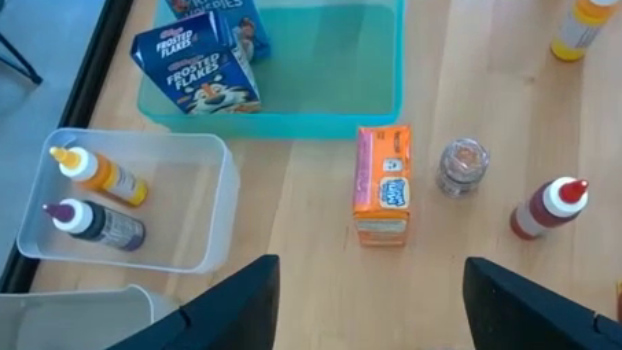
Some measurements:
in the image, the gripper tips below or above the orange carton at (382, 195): below
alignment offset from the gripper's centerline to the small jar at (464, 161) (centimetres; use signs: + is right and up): (+10, -4)
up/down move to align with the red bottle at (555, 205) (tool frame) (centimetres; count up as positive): -6
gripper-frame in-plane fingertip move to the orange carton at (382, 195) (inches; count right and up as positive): (+1, -2)
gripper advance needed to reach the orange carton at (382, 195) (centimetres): 20
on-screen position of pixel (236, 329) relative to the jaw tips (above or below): below
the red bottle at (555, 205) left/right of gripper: right
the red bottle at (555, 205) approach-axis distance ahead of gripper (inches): 8
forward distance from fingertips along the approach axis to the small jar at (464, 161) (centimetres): 27
